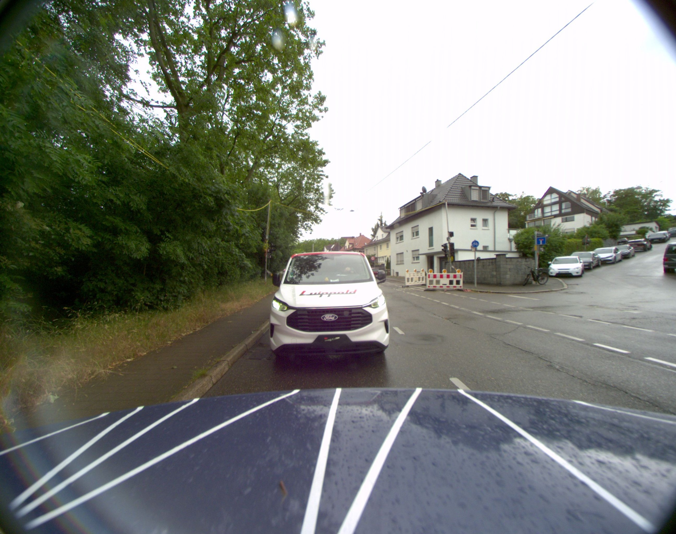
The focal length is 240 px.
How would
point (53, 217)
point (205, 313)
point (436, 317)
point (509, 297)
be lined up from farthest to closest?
point (509, 297)
point (436, 317)
point (205, 313)
point (53, 217)

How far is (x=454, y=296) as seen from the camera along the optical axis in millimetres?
12211

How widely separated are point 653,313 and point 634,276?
13.6 meters

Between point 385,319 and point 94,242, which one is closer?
point 385,319

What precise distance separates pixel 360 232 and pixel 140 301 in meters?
74.1

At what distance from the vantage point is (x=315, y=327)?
3273mm

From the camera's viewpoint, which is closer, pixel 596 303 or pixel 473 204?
pixel 596 303

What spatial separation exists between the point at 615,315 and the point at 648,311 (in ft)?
4.15

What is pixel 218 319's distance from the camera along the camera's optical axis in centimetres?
700

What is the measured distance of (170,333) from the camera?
500 cm

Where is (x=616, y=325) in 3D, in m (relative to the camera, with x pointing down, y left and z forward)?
(1.42, -7.05, 6.03)

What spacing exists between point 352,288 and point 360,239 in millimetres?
71366

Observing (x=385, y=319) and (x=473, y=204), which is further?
(x=473, y=204)

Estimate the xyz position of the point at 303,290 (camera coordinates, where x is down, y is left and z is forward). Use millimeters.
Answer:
(352, 626, 4121)

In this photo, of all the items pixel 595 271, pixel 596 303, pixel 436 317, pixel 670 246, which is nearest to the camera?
pixel 436 317

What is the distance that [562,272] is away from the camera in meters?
17.2

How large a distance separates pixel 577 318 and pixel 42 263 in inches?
470

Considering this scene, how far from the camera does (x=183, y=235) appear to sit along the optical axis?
629 centimetres

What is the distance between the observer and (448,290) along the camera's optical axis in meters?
14.5

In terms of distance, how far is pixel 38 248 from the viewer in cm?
400

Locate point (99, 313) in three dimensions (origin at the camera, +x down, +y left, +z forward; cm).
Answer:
(100, 546, 540)

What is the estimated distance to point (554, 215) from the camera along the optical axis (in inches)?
2006

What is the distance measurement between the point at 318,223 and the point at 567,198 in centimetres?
5460
